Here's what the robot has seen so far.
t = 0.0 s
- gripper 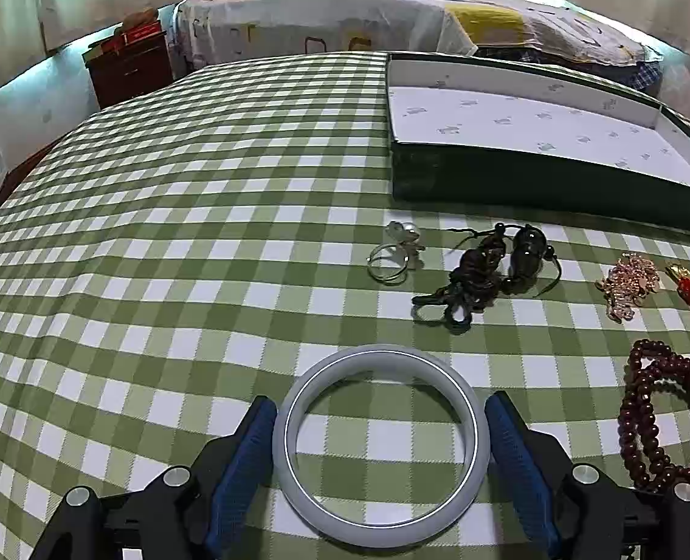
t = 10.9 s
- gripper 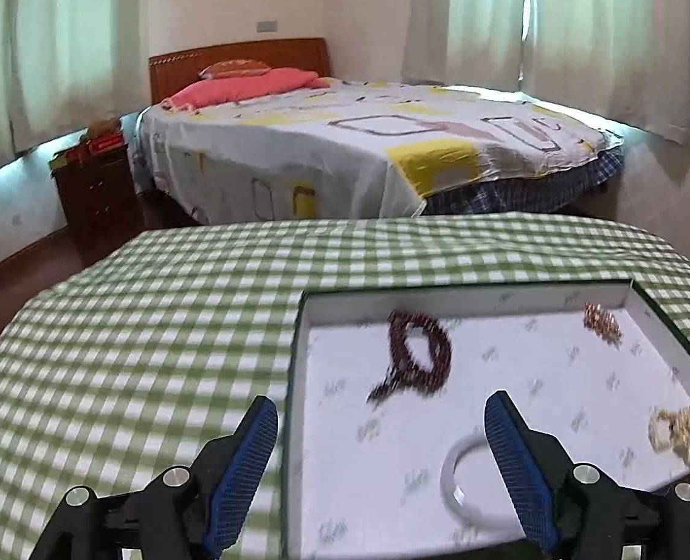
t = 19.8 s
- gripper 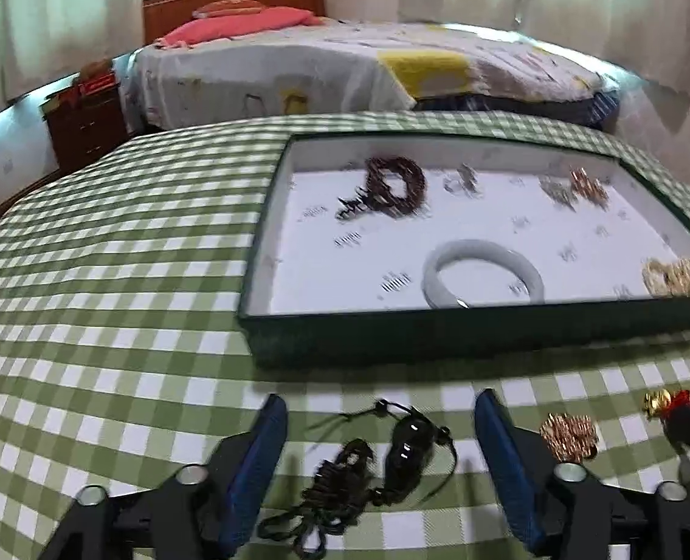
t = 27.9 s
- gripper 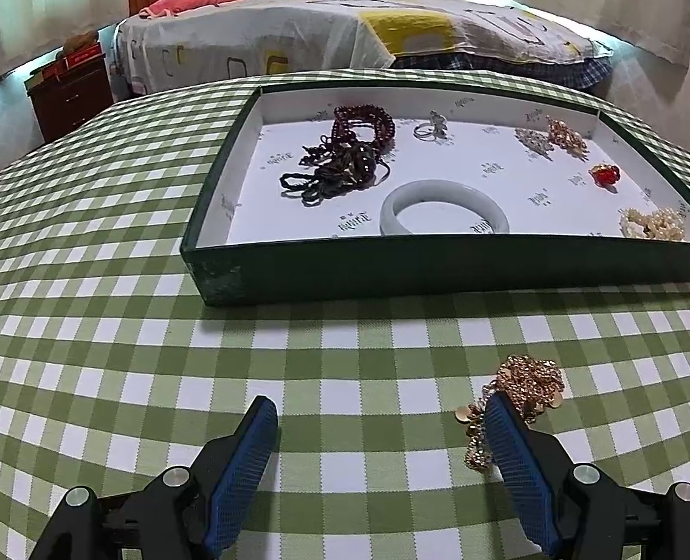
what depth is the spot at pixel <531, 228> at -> 195 mm
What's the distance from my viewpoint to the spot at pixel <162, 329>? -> 153 mm
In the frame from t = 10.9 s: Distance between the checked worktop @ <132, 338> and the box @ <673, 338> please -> 504 mm
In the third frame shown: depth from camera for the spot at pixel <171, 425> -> 141 mm
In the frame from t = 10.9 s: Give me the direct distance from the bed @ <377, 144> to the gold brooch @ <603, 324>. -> 453 mm
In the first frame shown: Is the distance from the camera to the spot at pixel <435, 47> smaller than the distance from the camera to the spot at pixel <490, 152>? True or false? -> False
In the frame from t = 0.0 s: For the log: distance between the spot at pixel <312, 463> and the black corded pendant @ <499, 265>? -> 118 mm
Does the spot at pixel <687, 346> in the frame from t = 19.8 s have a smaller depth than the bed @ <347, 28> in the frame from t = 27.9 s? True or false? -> True
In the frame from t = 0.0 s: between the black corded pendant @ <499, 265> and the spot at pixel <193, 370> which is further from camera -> The black corded pendant @ <499, 265>
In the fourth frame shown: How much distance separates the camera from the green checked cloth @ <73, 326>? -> 155 mm
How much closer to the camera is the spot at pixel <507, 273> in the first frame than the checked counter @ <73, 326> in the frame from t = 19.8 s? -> 27 mm
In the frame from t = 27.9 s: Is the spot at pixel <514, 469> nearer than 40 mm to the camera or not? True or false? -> False
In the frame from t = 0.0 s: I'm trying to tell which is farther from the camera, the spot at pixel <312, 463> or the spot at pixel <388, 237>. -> The spot at pixel <388, 237>
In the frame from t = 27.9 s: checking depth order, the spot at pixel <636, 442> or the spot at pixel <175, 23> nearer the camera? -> The spot at pixel <636, 442>
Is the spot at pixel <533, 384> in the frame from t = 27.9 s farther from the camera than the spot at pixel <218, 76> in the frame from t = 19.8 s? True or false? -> False
